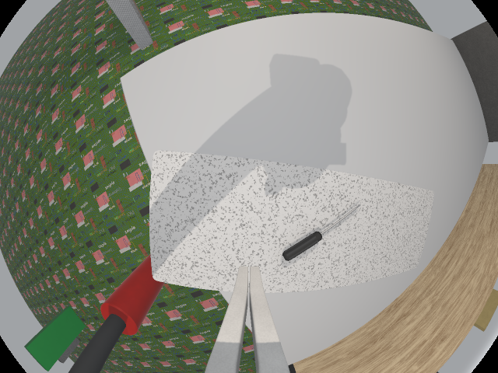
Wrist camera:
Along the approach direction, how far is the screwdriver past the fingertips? 4.4 inches.
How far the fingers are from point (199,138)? 7.2 inches.
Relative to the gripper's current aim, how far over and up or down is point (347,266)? Right by 6.9 inches; down by 4.1 inches.
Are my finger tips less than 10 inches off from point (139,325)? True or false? False.
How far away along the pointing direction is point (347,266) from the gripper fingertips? 5.1 inches.
